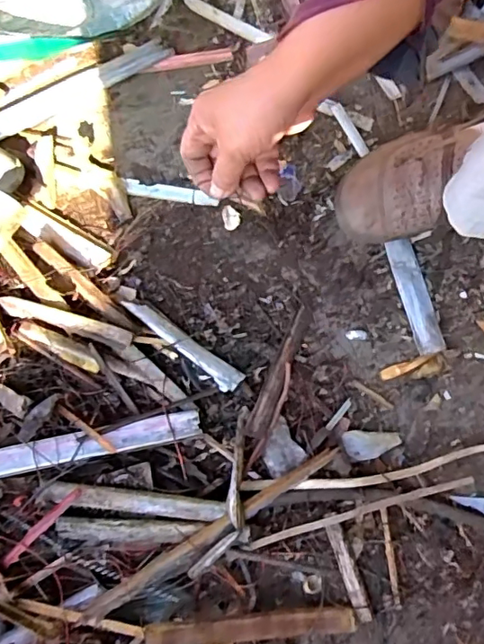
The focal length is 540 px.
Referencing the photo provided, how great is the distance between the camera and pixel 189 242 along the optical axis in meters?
0.514

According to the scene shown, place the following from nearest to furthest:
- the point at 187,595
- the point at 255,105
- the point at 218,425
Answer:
the point at 255,105 < the point at 187,595 < the point at 218,425

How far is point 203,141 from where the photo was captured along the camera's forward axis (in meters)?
0.411

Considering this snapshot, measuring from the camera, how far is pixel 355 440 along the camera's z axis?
467 mm

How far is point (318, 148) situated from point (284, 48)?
18.7 centimetres

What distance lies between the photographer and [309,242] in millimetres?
512

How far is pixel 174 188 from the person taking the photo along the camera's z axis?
1.733 feet

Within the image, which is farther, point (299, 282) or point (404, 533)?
point (299, 282)

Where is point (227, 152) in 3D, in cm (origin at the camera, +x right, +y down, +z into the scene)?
(-1.1, -12.3, 38.5)

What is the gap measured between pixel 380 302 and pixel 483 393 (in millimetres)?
121

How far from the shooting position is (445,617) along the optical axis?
1.438 ft

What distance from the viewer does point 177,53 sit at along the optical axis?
1.807 ft

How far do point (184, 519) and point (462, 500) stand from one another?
236 millimetres

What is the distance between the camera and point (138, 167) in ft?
1.764

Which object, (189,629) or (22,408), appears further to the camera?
(22,408)

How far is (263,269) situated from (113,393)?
177 millimetres

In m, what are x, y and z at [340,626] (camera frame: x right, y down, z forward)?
(0.077, 0.238, 0.425)

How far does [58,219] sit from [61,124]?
10.6cm

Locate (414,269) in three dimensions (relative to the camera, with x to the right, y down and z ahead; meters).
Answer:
(0.162, -0.050, 0.500)

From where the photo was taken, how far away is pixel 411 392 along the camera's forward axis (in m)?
0.481

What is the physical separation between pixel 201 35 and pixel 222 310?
298 millimetres

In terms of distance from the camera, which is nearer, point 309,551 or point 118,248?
point 309,551

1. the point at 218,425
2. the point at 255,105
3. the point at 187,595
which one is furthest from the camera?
the point at 218,425
